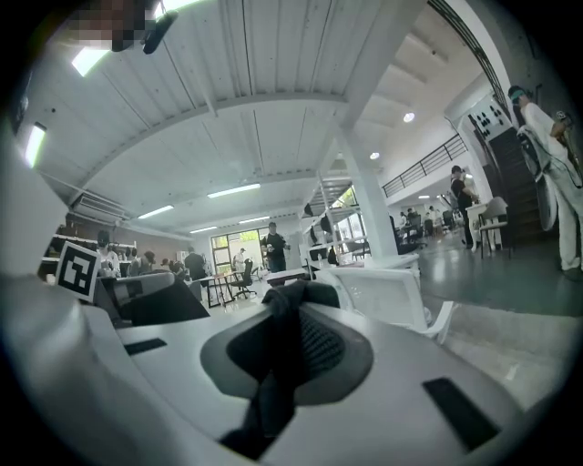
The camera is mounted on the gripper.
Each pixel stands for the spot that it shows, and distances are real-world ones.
Q: The spot at pixel (353,135) is how far from the spot at pixel (330,260)? Round it.
A: 1.8 metres
Q: The spot at pixel (174,197) is how far from the spot at pixel (356,247)? Round it.
A: 4.4 metres
Q: The spot at pixel (322,140) is how far from the spot at pixel (187,140)? Round it.
A: 2.3 metres
Q: Which has the lower depth value, the spot at pixel (356,247) or the spot at pixel (330,260)?
A: The spot at pixel (330,260)
Q: Guess how far the spot at pixel (353,135) is from the lens. Round it.
A: 1.7 metres
